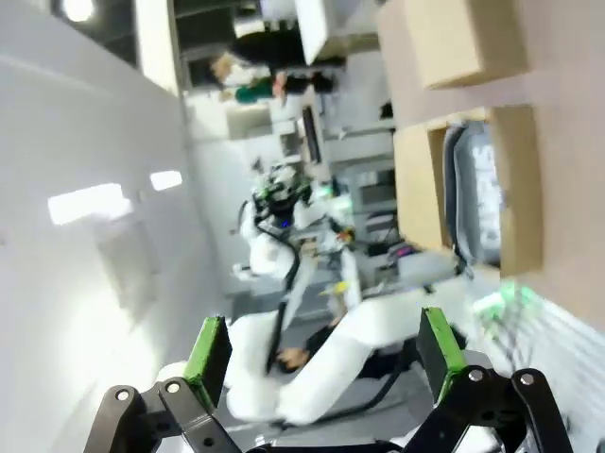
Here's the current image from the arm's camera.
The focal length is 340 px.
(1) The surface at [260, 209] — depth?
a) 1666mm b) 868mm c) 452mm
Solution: b
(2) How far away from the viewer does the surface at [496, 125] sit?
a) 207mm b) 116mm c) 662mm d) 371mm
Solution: d
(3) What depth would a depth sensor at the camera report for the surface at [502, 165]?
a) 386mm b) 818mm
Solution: a
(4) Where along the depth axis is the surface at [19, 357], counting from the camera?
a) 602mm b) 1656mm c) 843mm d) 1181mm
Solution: d
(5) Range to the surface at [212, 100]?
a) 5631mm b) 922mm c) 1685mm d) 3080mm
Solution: a
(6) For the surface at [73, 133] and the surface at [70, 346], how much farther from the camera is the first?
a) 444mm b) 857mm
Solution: a
